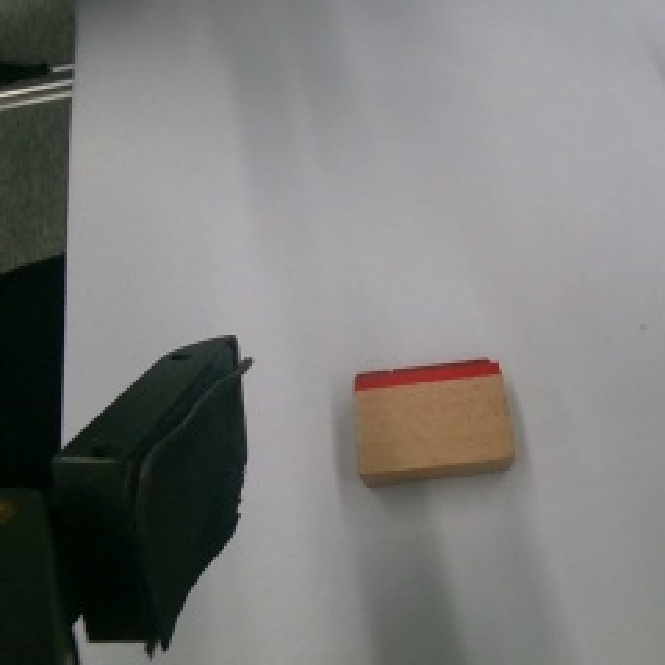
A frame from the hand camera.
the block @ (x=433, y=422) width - 2.5cm
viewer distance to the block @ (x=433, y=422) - 13.7cm
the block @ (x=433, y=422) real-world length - 3.5cm
